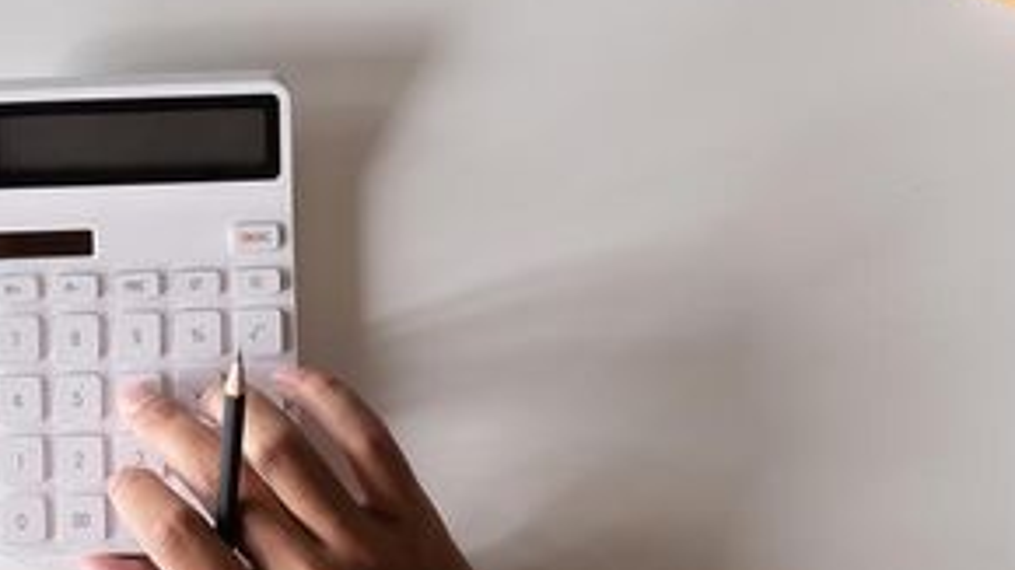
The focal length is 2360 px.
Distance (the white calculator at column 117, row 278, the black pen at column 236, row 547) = 10.0 cm
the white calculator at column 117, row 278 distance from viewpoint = 80.5 cm
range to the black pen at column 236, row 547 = 78.3 cm
